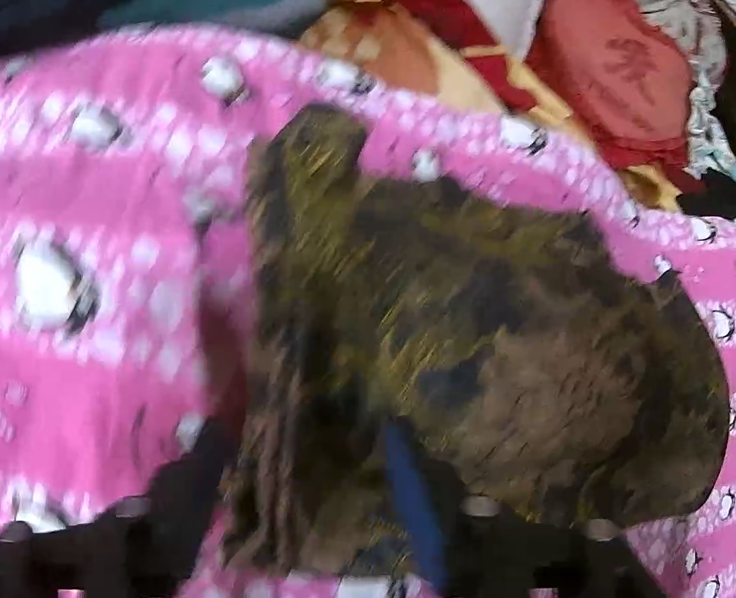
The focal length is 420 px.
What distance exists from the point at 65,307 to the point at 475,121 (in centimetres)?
36.2

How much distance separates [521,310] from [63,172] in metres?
0.275

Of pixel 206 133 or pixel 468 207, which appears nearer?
pixel 206 133

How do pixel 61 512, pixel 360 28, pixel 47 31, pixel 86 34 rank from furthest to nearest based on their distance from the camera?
1. pixel 360 28
2. pixel 86 34
3. pixel 47 31
4. pixel 61 512

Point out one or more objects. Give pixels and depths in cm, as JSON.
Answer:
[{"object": "pink penguin-print blanket", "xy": [41, 283], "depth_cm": 15.5}, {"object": "small camouflage garment", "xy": [453, 337], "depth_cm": 19.9}, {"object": "red cushion", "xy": [614, 74], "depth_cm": 52.1}]

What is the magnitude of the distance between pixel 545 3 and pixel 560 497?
0.689 m

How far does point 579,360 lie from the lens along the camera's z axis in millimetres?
223

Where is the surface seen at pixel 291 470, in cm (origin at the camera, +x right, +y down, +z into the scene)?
(-3.1, 7.1, 16.0)

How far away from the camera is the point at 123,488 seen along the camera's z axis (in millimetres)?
165

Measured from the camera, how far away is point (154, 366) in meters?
0.174

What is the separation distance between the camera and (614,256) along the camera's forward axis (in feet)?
1.337

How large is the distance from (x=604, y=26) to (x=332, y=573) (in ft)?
2.606

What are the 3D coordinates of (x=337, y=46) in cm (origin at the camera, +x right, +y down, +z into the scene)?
(-2.7, -31.3, 44.6)

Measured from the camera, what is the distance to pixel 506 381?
0.203 m

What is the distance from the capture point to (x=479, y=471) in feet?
0.663

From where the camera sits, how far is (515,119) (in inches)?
14.28

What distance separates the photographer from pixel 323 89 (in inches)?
12.14

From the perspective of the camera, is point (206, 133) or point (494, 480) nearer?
point (494, 480)
